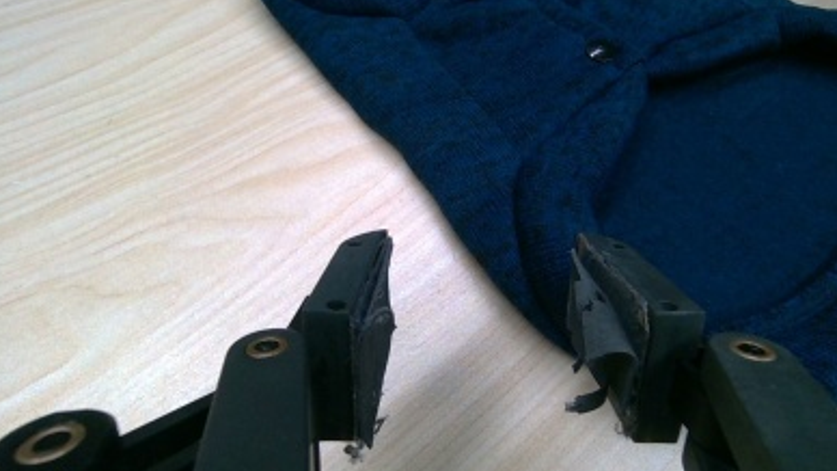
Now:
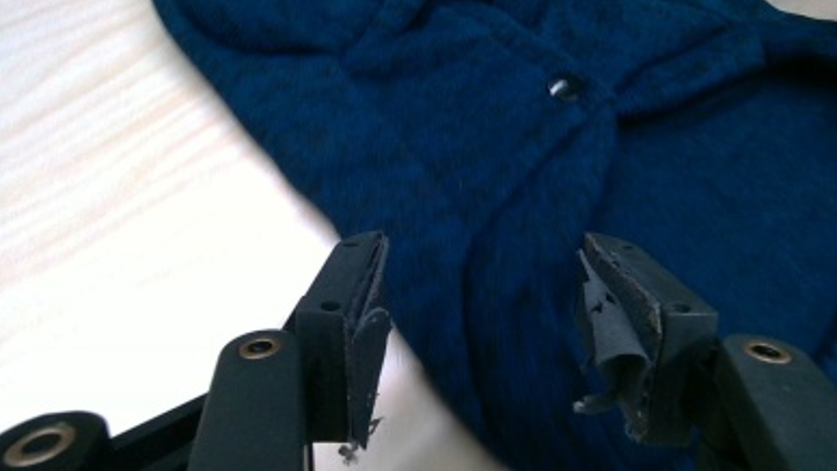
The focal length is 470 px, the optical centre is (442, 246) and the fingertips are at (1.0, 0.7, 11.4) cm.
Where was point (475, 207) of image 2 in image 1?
[524, 136]
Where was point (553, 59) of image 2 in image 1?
[592, 28]
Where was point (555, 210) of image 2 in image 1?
[593, 139]
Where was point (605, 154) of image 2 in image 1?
[636, 100]
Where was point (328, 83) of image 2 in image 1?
[398, 38]
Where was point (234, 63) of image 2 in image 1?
[318, 20]
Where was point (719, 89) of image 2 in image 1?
[739, 62]
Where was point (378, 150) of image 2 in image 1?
[440, 91]
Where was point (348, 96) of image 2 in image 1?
[414, 50]
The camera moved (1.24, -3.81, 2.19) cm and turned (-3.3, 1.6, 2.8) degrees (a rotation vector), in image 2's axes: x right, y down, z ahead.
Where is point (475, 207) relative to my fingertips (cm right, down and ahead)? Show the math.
Match in image 1: (524, 136)
Lens distortion: small
Corrected for the turn = (524, 136) rotated by (3.3, -1.6, -2.8) degrees = (506, 104)
Disparity in y = 104 − 207 = -103 px
Pixels from centre = 104 − 246 = -142 px
Depth = (focal length × move down − pixels from centre × move ahead) ÷ disparity = (470 × (-3.81) − (-142) × 2.19) ÷ (-103) = (-1790.7 − (-310.98)) ÷ (-103) = -1479.72 ÷ (-103) = 14.4 cm
Right of the camera = (x − centre x) × depth ÷ focal length = (475 − 442) × 14.4 ÷ 470 = 1.0 cm
Down from the camera = (y − centre y) × depth ÷ focal length = (207 − 246) × 14.4 ÷ 470 = -1.2 cm
From the fingertips = (right, down, depth) − fingertips = (1.0, -1.2, 14.4) − (1.0, 0.7, 11.4) = (0.0, -1.9, 3.0) cm
Between the fingers? no
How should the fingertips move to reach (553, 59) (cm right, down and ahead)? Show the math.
Match in image 1: (592, 28)
Lens distortion: small
Corrected for the turn = (592, 28) rotated by (3.3, -1.6, -2.8) degrees = (570, -11)
Disparity in y = -11 − 59 = -70 px
Pixels from centre = -11 − 246 = -257 px
Depth = (focal length × move down − pixels from centre × move ahead) ÷ disparity = (470 × (-3.81) − (-257) × 2.19) ÷ (-70) = (-1790.7 − (-562.83)) ÷ (-70) = -1227.87 ÷ (-70) = 17.5 cm
Right of the camera = (x − centre x) × depth ÷ focal length = (553 − 442) × 17.5 ÷ 470 = 4.1 cm
Down from the camera = (y − centre y) × depth ÷ focal length = (59 − 246) × 17.5 ÷ 470 = -7.0 cm
From the fingertips = (right, down, depth) − fingertips = (4.1, -7.0, 17.5) − (1.0, 0.7, 11.4) = (3.1, -7.7, 6.1) cm
Between the fingers? no
